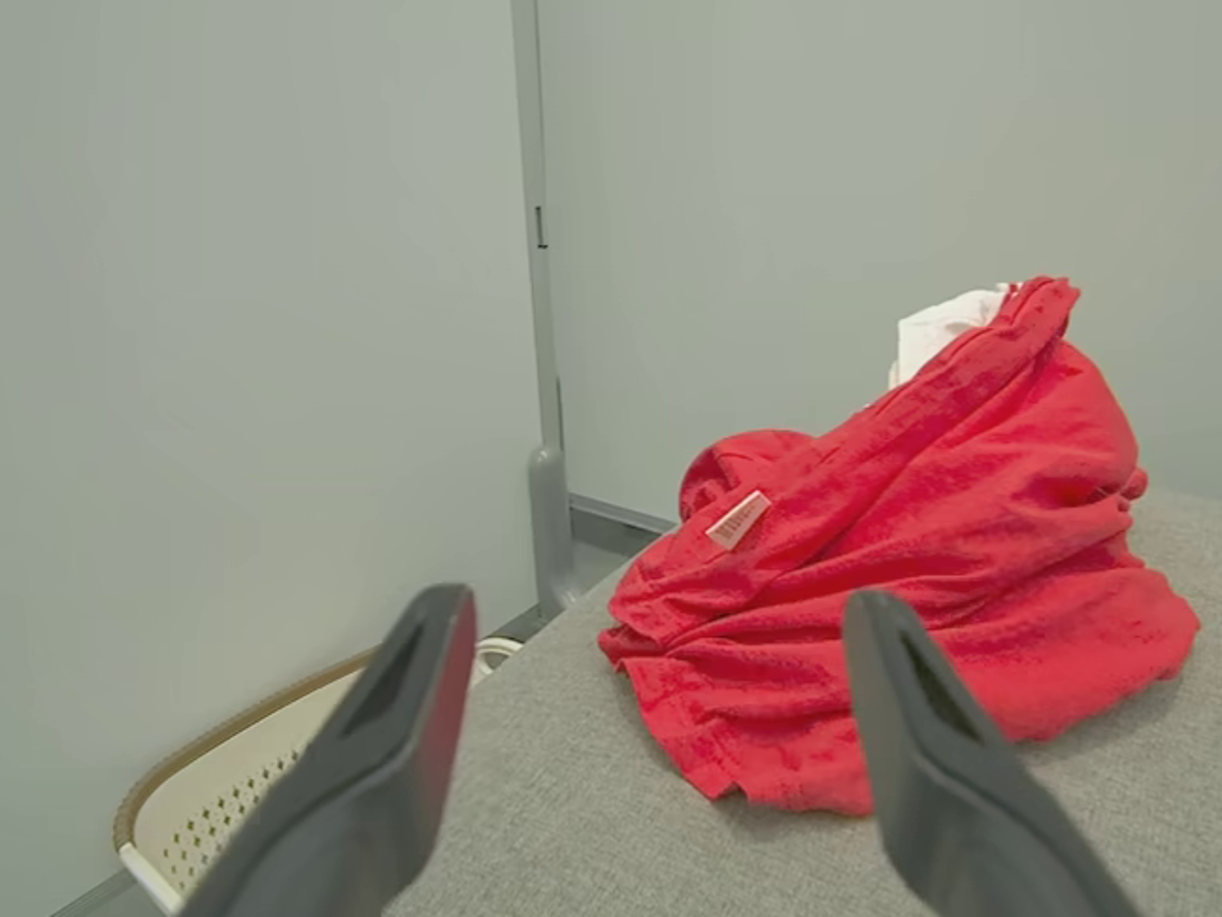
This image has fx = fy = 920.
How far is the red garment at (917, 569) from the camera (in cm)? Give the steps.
True size ~ 21.1 cm
Opposite edges: (641, 708), (1133, 462)
Size in pixels = sqrt((1133 - 641)**2 + (708 - 462)**2) = 550 px
Depth = focal length * true size / size in pixels = 920 * 21.1 / 550 = 35.3 cm
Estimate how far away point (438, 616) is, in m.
0.096
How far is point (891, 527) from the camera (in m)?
0.354
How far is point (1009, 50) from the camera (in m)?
0.712
